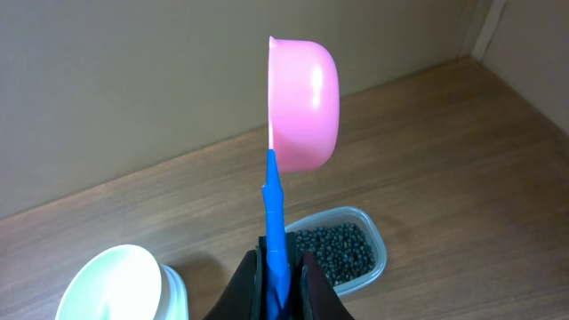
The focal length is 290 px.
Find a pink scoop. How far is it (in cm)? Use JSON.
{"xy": [303, 76], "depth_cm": 13.6}
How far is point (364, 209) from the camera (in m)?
0.523
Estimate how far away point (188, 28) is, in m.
0.473
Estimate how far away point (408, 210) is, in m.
0.506
